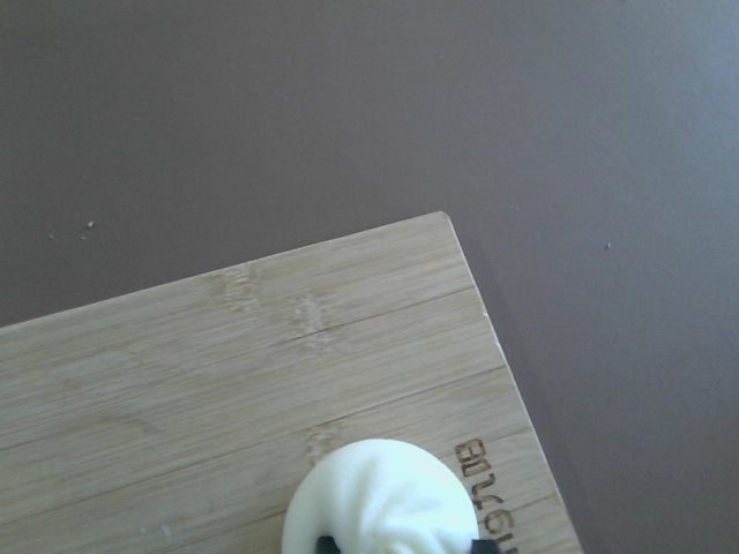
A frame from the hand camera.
Prompt: Check if the spot at [492, 249] is closer to camera than the spot at [597, 496]. Yes or no?
Response: No.

Prompt: Depth ordering question: the spot at [371, 397] in front of the spot at [321, 515] relative to the camera? Yes or no?
Response: No.

Prompt: Given the spot at [49, 492] and the spot at [151, 52], return the one farther from the camera.
Response: The spot at [151, 52].

Prompt: Between the spot at [66, 102] and the spot at [151, 52], how far is it? No need to be exact.
Response: 4 cm.

Prompt: Can you tell how far the spot at [66, 102] is from the camera? No need to be exact.
Response: 23 cm.

